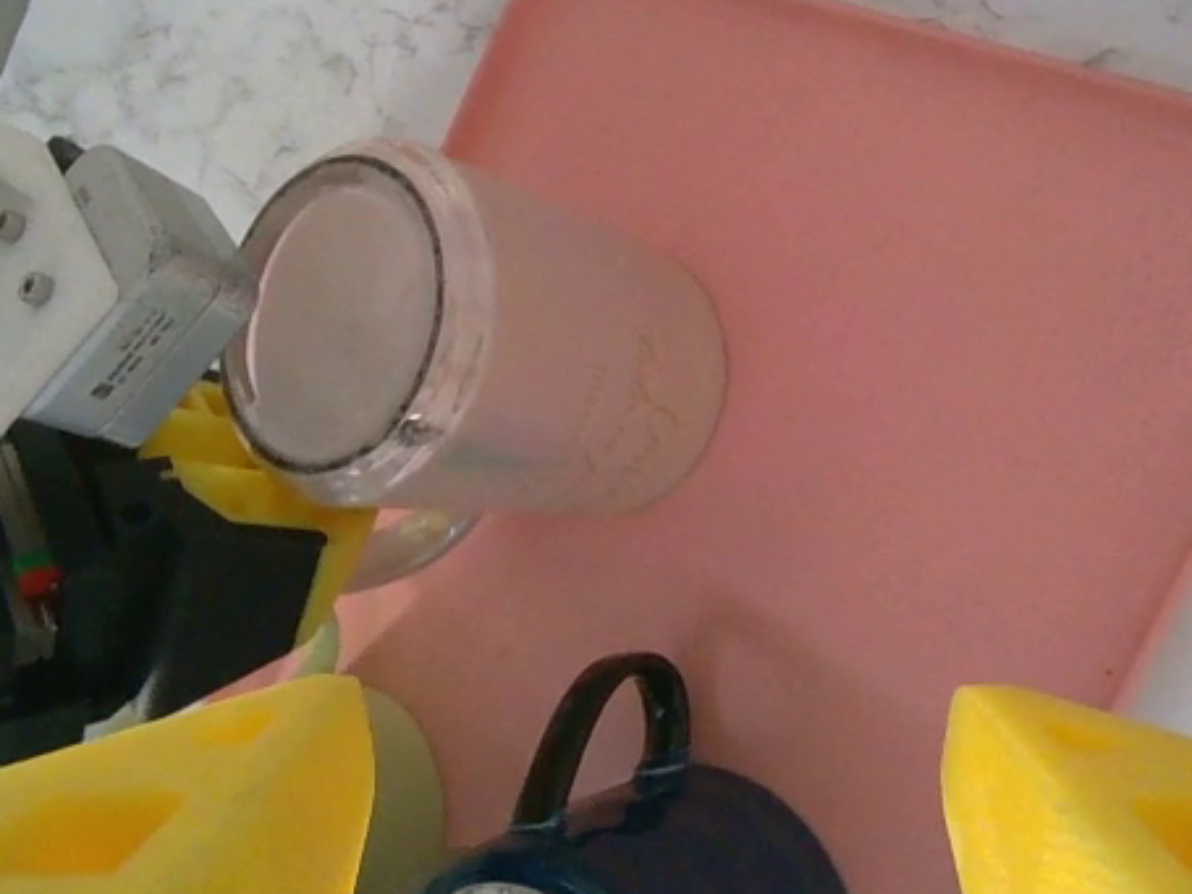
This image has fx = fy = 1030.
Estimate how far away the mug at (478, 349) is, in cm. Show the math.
True size ≈ 7.7 cm
Edge pixels: (451, 512), (506, 184)
Apparent size = √((506 − 451)² + (512 − 184)²) = 333 px
Depth = focal length × true size / apparent size = 1030 × 7.7 / 333 = 23.8 cm
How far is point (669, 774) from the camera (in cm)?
27.4
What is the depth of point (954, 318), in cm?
27.4
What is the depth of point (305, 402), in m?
0.23
